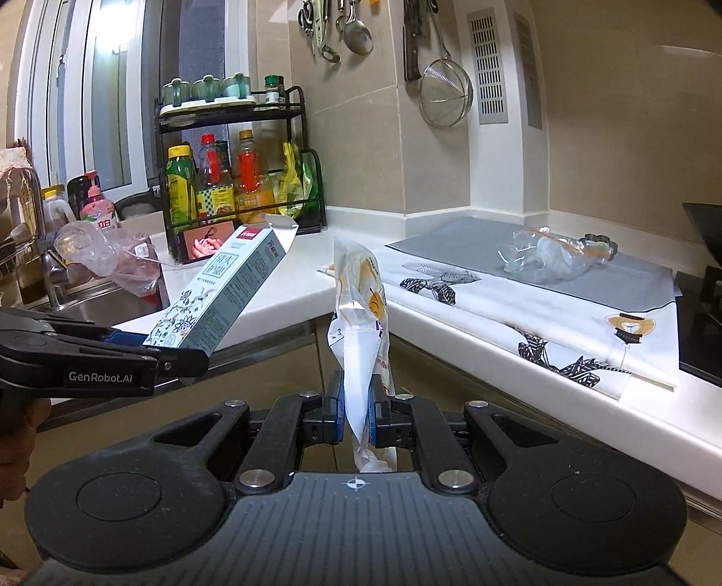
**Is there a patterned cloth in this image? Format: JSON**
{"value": true}

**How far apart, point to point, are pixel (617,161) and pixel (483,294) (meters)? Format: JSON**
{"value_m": 0.559}

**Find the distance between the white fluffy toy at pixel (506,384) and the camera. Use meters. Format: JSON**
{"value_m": null}

